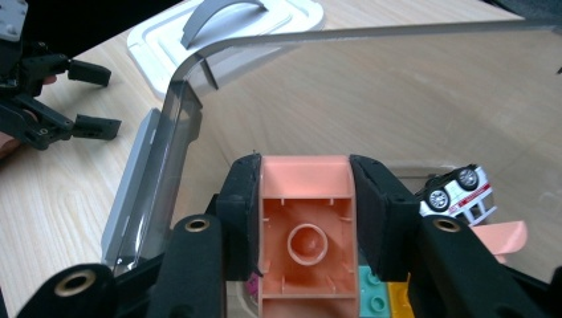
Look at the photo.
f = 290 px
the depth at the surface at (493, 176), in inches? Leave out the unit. 8.8
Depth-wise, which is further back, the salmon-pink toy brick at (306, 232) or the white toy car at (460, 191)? white toy car
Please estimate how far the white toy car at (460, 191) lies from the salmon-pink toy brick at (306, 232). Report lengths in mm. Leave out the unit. 156
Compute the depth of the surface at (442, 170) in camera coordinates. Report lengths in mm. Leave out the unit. 255
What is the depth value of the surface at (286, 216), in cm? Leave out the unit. 9.3
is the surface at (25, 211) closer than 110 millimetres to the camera No.
